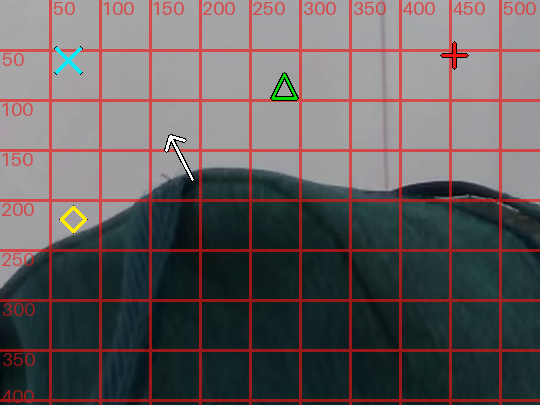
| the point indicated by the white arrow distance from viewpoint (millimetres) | 539 |
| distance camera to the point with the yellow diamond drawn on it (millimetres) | 486 |
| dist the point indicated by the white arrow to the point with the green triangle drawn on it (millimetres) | 103 |
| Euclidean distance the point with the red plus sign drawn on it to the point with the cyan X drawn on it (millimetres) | 375 |
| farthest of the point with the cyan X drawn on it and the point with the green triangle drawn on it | point with the green triangle drawn on it |
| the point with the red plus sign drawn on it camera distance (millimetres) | 775 |
